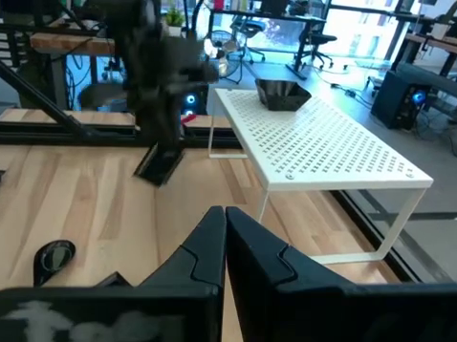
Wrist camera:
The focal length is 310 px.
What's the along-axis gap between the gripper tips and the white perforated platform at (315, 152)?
31.6 centimetres
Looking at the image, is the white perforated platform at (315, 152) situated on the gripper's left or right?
Right
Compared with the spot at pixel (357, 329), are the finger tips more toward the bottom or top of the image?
Top
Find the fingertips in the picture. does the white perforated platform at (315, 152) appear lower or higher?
Higher
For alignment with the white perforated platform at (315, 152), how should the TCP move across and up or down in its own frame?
Right 14.5 centimetres and down 7.3 centimetres
